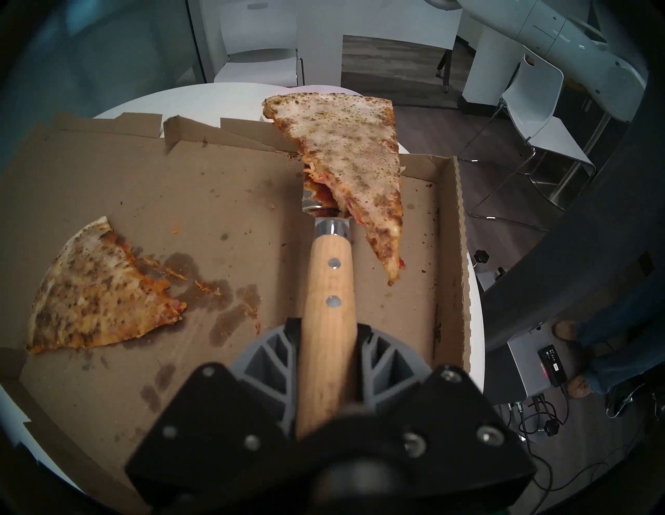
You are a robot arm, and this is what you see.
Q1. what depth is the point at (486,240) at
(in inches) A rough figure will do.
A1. Maybe 49 in.

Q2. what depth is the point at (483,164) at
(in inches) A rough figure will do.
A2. Maybe 63 in.

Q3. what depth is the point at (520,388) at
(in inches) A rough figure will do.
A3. Maybe 21 in.

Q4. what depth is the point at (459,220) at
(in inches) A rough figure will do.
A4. Maybe 9 in.

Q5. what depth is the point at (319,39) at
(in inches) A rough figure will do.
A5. Maybe 58 in.

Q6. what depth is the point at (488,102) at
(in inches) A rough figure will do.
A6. Maybe 75 in.

